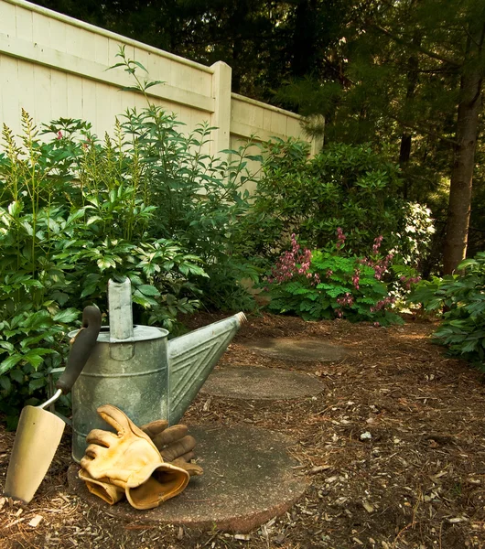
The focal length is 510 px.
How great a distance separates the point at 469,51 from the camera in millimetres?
5238

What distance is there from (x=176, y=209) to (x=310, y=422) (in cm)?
156

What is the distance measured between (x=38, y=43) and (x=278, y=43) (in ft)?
16.9

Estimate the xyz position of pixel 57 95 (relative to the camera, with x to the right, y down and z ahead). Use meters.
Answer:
(-1.37, -1.32, 3.77)

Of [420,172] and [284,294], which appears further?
[420,172]

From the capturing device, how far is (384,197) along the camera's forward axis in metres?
5.24

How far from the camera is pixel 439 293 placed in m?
3.33

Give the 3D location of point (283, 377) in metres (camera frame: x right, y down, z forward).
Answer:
(0.21, 0.53, 2.63)

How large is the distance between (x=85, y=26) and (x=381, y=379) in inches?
129

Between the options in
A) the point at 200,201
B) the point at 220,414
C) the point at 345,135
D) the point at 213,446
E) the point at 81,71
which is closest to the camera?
the point at 213,446

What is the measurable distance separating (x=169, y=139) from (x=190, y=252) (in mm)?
678

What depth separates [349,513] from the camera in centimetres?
145

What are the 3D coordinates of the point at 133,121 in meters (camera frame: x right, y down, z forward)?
(-0.66, -0.93, 3.10)

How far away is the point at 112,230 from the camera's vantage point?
87.8 inches

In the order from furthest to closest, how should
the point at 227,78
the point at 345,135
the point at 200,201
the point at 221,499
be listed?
the point at 345,135 → the point at 227,78 → the point at 200,201 → the point at 221,499

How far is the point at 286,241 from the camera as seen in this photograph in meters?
5.10

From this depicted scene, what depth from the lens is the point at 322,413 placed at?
2162mm

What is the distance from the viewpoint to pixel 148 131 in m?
2.90

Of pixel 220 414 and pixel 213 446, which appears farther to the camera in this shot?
pixel 220 414

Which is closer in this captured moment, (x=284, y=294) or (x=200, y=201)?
(x=200, y=201)

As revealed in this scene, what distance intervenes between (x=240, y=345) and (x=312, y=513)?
1.91m

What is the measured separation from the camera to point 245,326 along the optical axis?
12.5 feet

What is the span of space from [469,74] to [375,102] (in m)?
1.01
